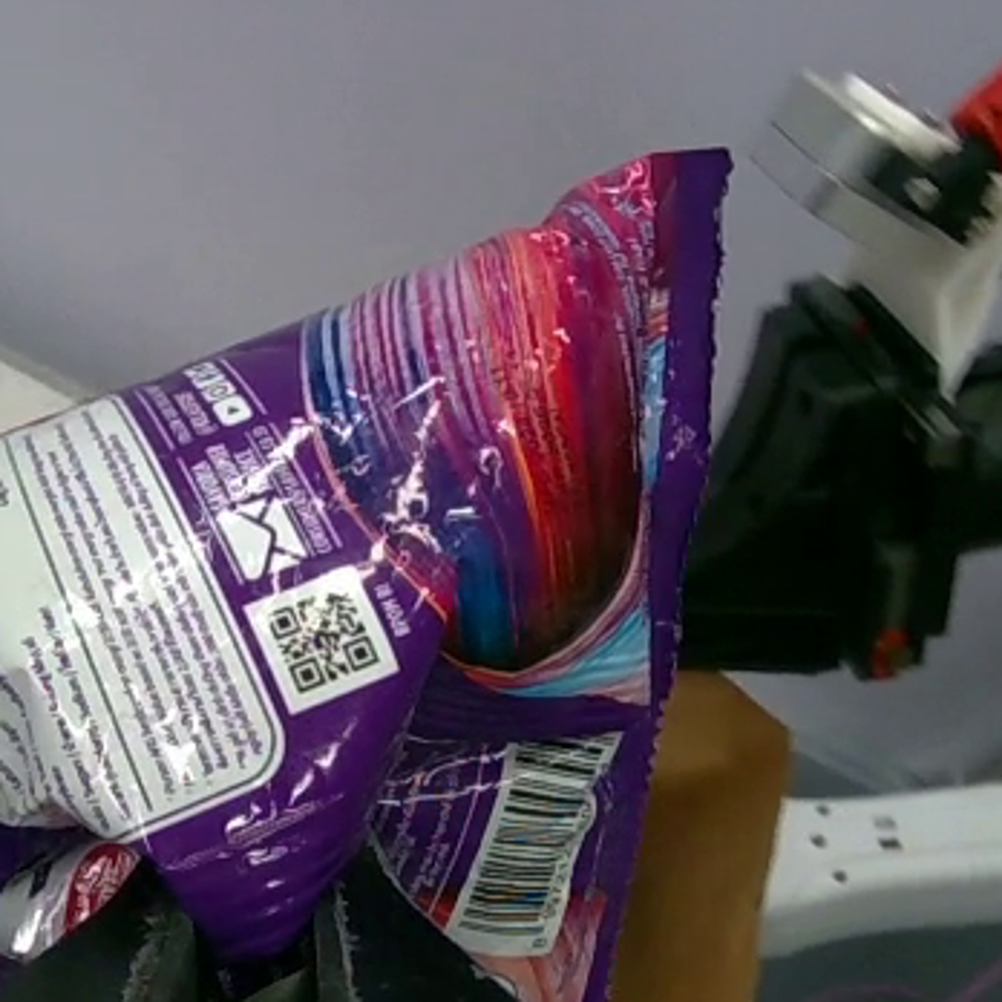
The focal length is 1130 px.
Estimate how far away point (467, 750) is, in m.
0.13
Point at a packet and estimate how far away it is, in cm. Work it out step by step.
Location: (151, 620)
Edge pixels: (54, 420), (266, 955)
Size in pixels = sqrt((266 - 54)^2 + (955 - 420)^2) = 575 px
Physical size ≈ 6.0 cm
Distance from the camera = focal length * physical size / size in pixels = 1130 * 6.0 / 575 = 11.8 cm
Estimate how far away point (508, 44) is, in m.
0.61
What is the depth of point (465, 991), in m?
0.08
